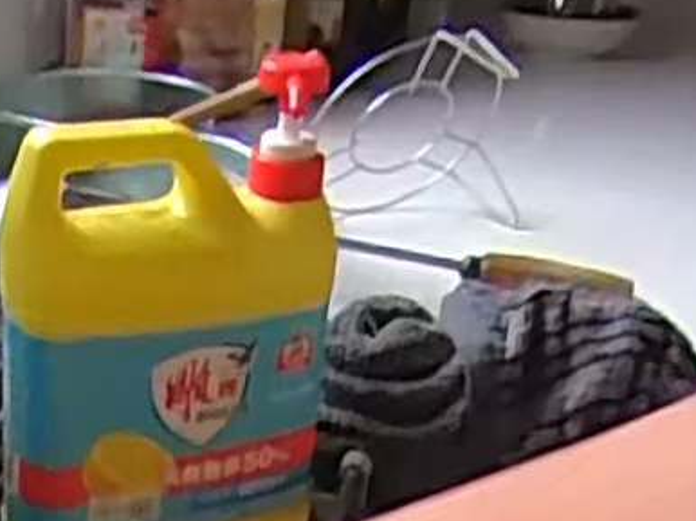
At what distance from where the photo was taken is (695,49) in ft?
5.803

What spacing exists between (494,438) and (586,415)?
0.045 m

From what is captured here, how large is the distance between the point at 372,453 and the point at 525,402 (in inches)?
3.06

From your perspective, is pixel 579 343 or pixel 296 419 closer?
pixel 296 419

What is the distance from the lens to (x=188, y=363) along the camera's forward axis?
0.551 m

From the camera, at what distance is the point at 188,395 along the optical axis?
55.8 centimetres

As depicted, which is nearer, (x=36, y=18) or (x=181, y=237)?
(x=181, y=237)

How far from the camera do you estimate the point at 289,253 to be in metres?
0.563

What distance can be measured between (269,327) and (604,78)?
1.058 meters

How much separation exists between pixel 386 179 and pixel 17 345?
0.449 meters

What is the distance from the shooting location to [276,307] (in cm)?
57.0

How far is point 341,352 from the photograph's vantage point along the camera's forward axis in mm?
641

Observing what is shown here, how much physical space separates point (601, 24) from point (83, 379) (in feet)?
3.798

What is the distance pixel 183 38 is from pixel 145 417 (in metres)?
0.663

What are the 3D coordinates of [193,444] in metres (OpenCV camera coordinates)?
(-0.067, 0.080, 0.570)

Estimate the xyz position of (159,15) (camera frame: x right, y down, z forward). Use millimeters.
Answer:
(-158, -206, 1112)

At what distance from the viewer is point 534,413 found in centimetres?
64.7

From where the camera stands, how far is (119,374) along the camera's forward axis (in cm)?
53.8

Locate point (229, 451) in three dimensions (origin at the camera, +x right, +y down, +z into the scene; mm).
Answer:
(-52, 85, 581)

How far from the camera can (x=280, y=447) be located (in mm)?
596

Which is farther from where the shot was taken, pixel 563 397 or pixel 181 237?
pixel 563 397

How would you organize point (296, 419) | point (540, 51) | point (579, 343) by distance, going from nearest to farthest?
1. point (296, 419)
2. point (579, 343)
3. point (540, 51)

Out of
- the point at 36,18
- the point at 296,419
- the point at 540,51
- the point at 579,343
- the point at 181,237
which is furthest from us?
the point at 540,51
